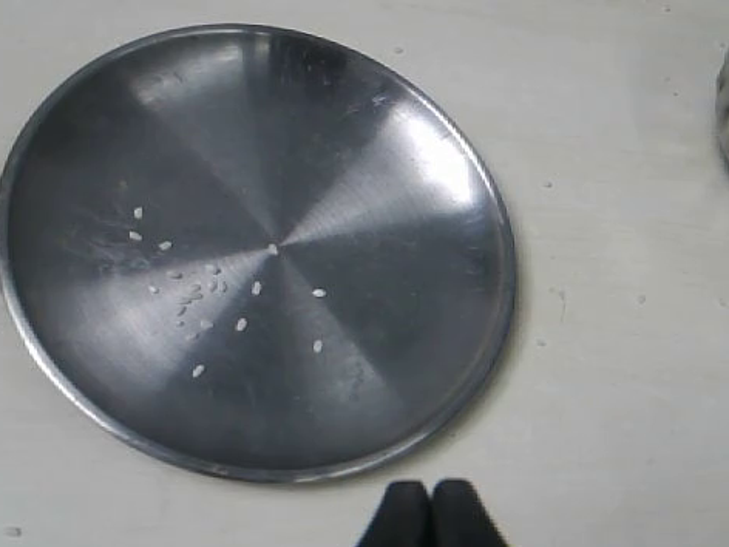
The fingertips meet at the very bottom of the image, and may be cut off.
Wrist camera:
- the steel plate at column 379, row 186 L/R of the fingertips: left
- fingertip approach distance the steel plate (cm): 23
